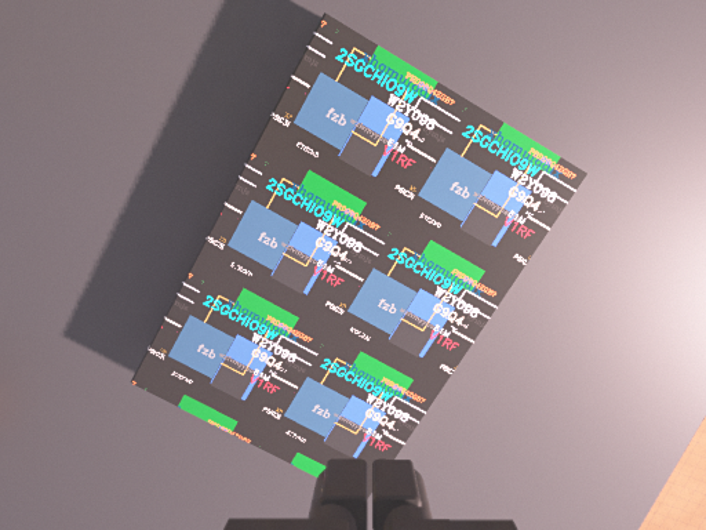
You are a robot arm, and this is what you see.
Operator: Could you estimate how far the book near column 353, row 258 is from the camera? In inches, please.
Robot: 11.5in
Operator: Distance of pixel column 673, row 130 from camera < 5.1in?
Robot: no
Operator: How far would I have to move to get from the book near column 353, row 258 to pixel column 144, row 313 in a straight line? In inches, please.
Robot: 4.9in
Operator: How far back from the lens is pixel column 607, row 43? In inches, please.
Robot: 11.7in
